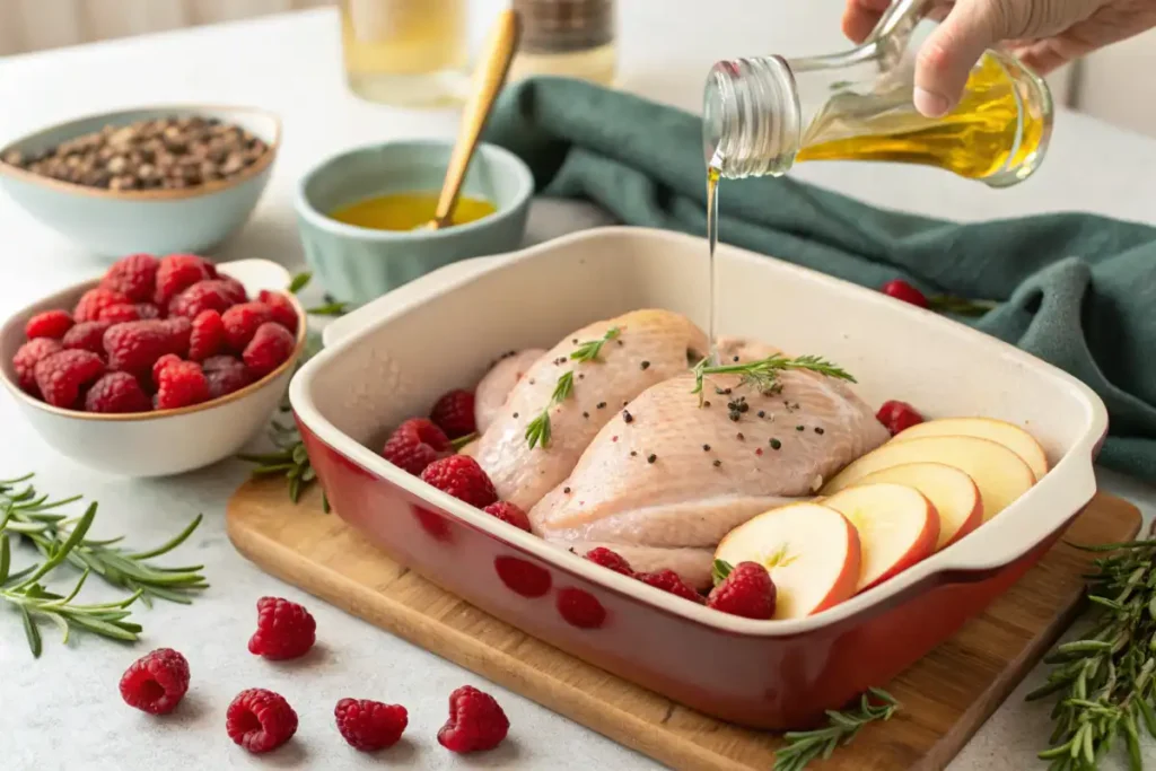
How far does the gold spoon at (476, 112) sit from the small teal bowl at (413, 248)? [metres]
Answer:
0.101
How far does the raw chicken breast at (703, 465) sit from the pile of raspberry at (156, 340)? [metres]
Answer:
0.215
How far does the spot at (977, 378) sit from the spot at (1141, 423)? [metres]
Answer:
0.072
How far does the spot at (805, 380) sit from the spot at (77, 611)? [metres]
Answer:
0.275
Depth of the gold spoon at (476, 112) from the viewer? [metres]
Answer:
0.965
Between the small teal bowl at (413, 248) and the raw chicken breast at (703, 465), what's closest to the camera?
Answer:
raw chicken breast
